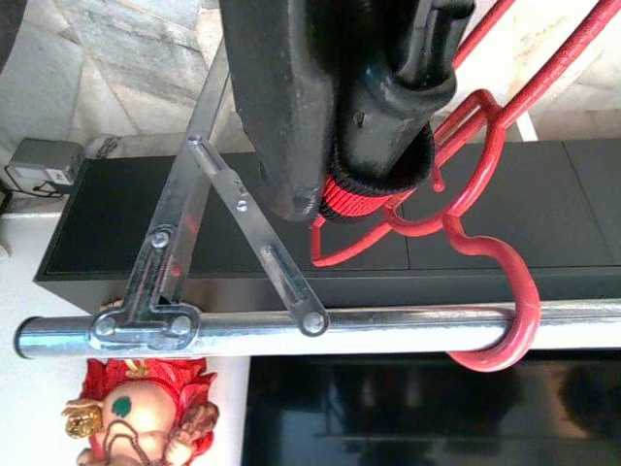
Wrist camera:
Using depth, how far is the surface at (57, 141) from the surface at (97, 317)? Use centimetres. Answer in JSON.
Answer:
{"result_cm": 121.8}
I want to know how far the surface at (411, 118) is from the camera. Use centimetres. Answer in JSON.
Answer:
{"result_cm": 7.6}
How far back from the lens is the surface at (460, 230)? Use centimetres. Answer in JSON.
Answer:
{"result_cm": 17.8}
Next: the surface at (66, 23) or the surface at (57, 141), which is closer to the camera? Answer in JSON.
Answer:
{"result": "surface at (66, 23)"}
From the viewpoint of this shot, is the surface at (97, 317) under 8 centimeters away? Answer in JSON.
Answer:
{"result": false}
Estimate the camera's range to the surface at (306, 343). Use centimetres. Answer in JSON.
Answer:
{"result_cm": 17.3}
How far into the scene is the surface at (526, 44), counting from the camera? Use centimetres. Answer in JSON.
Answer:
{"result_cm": 89.0}
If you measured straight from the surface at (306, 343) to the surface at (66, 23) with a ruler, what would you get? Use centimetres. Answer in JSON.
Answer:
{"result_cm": 103.4}
